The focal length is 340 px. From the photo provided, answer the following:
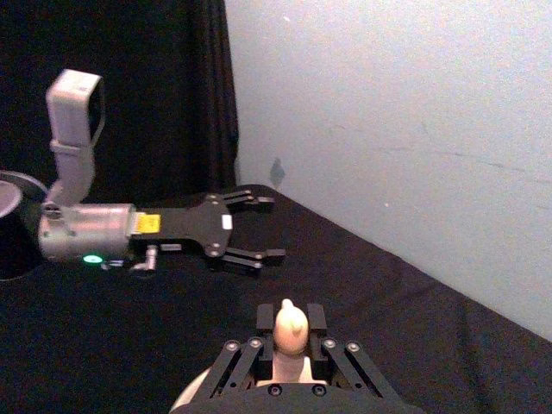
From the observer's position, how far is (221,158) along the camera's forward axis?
966 mm

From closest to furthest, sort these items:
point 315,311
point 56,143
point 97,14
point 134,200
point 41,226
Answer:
point 315,311, point 56,143, point 41,226, point 97,14, point 134,200

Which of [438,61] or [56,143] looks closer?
[56,143]

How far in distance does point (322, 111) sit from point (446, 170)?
26.3cm

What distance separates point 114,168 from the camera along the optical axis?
35.37 inches

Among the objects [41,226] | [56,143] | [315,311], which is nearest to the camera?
[315,311]

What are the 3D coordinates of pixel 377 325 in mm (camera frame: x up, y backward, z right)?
(-137, -392, 120)

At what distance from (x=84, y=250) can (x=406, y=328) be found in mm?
349

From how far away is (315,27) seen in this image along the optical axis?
0.590 metres

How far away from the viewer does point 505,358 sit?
0.343 metres

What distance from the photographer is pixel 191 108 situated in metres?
0.938

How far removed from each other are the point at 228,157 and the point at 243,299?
0.601m

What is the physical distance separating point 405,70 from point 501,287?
0.995 feet

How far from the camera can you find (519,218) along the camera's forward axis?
374mm

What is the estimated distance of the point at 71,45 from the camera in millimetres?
770

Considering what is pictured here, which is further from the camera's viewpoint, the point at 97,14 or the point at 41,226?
the point at 97,14

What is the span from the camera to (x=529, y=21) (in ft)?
1.079

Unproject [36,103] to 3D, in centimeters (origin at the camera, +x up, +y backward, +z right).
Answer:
(23.9, -77.2, -54.5)

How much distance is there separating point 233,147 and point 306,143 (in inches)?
13.49

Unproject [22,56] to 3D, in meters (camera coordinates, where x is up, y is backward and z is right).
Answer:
(0.329, -0.734, -0.548)

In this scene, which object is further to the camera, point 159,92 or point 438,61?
point 159,92

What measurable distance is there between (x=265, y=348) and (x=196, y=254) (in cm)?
21.7

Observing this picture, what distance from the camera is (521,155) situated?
1.178ft
